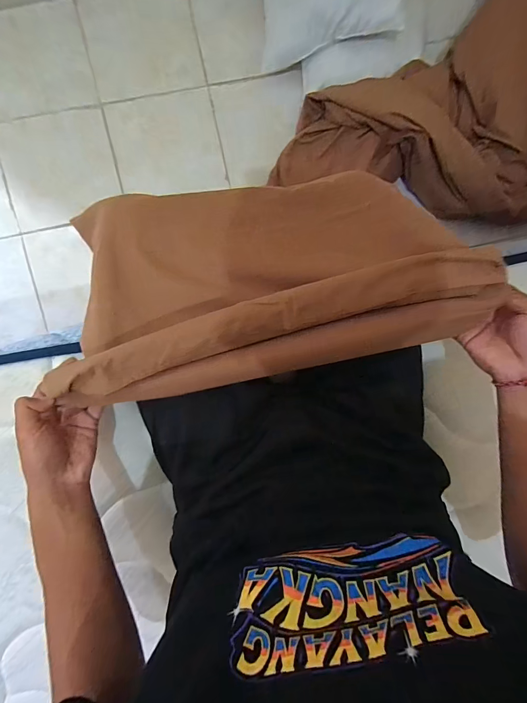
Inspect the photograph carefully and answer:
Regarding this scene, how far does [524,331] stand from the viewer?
321 mm

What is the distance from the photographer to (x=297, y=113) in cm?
92.1

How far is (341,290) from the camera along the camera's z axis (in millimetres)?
306

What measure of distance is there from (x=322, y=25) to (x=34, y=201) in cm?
88.3

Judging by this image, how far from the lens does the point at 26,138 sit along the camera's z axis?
0.867 meters

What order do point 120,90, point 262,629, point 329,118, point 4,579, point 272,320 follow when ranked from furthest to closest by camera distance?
point 120,90
point 329,118
point 4,579
point 272,320
point 262,629

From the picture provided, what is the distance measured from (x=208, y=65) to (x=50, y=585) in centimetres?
119.8

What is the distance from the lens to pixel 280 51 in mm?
828

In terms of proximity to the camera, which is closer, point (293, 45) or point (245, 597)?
point (245, 597)

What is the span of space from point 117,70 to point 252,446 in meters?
1.107

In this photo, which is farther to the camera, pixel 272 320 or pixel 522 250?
pixel 522 250

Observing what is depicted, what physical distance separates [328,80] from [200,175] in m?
0.433

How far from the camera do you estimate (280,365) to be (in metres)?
0.334

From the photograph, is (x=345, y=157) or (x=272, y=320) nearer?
(x=272, y=320)

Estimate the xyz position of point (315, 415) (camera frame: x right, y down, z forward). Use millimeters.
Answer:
(61, 76, 374)

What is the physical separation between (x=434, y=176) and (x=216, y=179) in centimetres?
58.8

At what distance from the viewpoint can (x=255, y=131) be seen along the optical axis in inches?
35.56

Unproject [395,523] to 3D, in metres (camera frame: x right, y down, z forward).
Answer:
(0.145, 0.187, 0.347)

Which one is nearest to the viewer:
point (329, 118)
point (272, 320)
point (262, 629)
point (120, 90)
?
point (262, 629)

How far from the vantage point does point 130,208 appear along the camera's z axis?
0.400 metres

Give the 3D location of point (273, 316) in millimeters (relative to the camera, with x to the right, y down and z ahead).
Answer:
(10, -33, 303)

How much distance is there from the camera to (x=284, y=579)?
23.4 cm

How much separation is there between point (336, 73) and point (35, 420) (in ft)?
3.539
